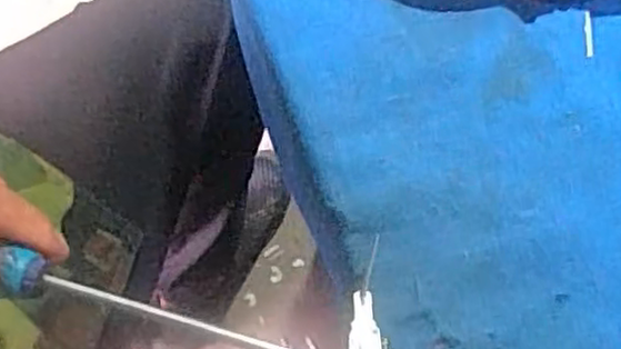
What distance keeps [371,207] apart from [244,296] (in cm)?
64.3

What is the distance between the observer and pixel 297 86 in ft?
1.18

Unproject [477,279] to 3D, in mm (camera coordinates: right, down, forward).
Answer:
(73, 46, 332)

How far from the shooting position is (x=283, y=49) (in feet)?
1.20

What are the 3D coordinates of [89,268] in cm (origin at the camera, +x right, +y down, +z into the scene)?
(-14.4, 6.2, 51.2)

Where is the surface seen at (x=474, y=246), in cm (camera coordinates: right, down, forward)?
(7.3, 3.2, 33.7)

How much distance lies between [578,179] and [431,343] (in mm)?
101

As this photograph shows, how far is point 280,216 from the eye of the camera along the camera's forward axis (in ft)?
3.13

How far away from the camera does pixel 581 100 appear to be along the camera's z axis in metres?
0.35

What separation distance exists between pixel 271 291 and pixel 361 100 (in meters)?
0.64

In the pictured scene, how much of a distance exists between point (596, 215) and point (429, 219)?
74 mm

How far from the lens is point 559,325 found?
325 millimetres

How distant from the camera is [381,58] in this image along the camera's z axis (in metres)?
0.36

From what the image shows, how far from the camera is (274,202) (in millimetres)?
949

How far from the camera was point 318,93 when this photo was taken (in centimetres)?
35.8

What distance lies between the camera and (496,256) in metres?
0.34
